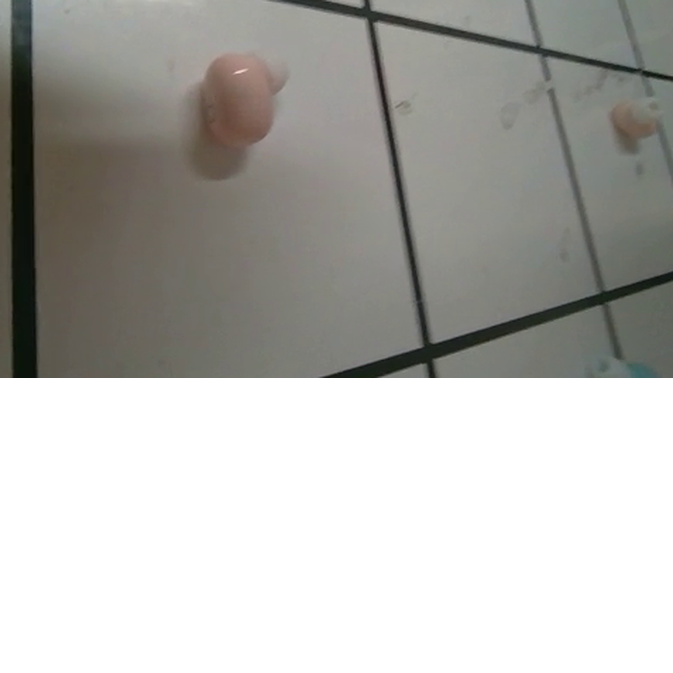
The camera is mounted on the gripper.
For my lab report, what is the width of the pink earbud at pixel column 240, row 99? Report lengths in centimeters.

1.9

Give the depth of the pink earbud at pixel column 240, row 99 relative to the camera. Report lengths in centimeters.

12.8

